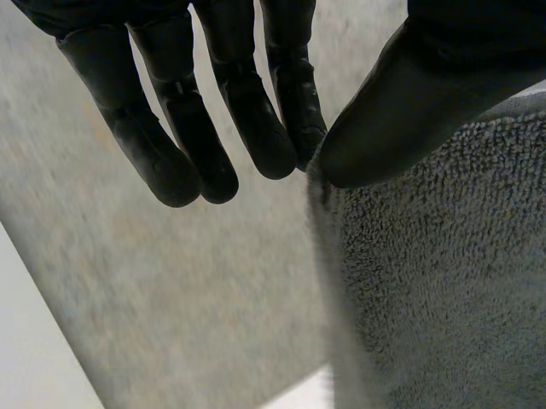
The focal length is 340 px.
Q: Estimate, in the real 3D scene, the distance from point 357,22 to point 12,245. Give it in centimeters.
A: 78.0
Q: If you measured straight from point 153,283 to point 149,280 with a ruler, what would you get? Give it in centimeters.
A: 0.8
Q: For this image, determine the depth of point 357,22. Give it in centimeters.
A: 68.5
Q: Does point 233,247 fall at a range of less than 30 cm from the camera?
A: Nope
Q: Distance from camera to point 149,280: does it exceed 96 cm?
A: Nope
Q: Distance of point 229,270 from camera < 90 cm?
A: Yep
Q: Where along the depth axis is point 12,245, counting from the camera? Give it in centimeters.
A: 58.0
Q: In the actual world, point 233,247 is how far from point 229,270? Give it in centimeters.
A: 4.4
